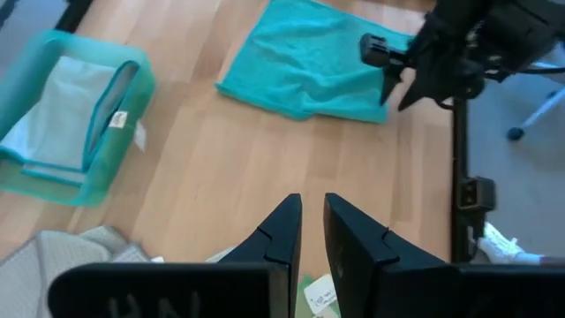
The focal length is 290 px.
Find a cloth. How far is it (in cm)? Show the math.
Position in the image: (51, 140)
Endpoints: (35, 175), (89, 63)
Apparent span = sqrt((89 - 35)**2 + (175 - 63)**2) = 124 px
True span ~ 20.2 cm
Distance = focal length * true span / apparent span = 290 * 20.2 / 124 = 47.2 cm
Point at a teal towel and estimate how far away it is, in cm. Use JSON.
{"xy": [298, 75], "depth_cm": 51.3}
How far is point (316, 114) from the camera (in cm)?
49.5
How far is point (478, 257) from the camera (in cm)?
42.7
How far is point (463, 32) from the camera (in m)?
0.341
